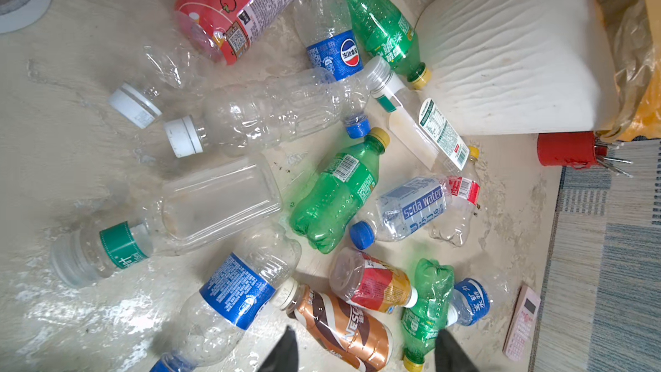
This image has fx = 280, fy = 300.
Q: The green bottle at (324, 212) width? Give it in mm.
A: Measured across, the green bottle at (324, 212) comes to 58 mm.
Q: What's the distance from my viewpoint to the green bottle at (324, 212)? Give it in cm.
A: Looking through the camera, the green bottle at (324, 212) is about 30.6 cm away.
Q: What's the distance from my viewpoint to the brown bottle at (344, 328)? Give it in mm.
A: The camera sees the brown bottle at (344, 328) at a depth of 320 mm.
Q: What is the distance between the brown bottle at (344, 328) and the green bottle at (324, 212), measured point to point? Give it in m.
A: The direct distance between the brown bottle at (344, 328) and the green bottle at (324, 212) works out to 0.128 m.
